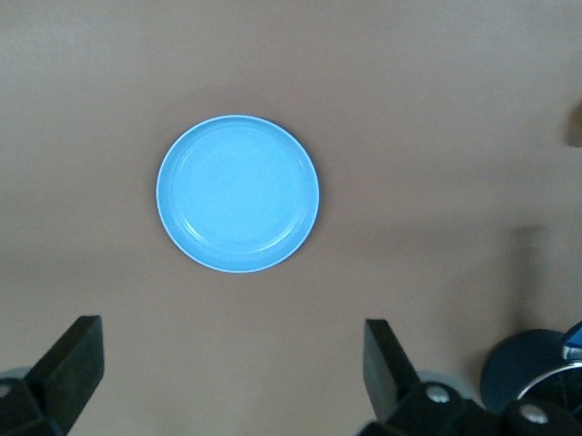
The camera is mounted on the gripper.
Width-wise, the blue plate comes in at 202 mm.
The blue plate lies at roughly 562 mm from the camera.
